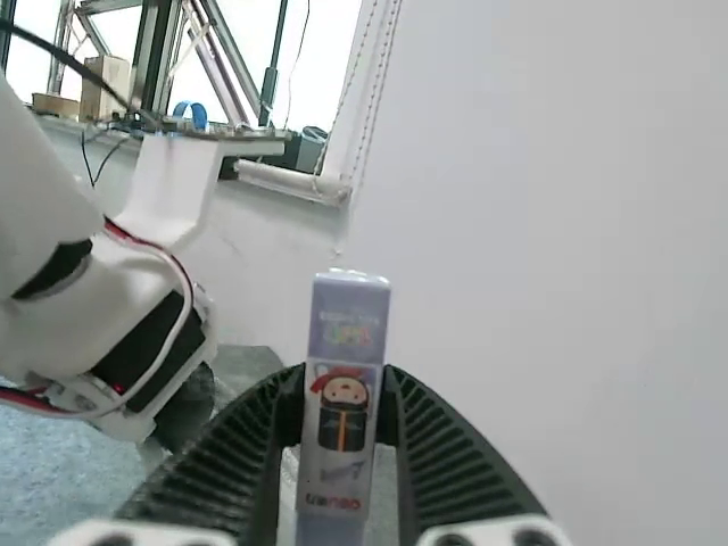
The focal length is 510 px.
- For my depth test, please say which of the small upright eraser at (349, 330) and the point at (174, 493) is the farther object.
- the small upright eraser at (349, 330)
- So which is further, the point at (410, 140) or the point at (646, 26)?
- the point at (410, 140)
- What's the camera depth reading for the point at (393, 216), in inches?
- around 22.4 in
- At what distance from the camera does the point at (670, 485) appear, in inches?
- around 15.3 in
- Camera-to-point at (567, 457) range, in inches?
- around 17.1 in
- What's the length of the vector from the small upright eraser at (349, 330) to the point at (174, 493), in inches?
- around 1.9 in
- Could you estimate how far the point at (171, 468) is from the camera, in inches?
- around 3.4 in
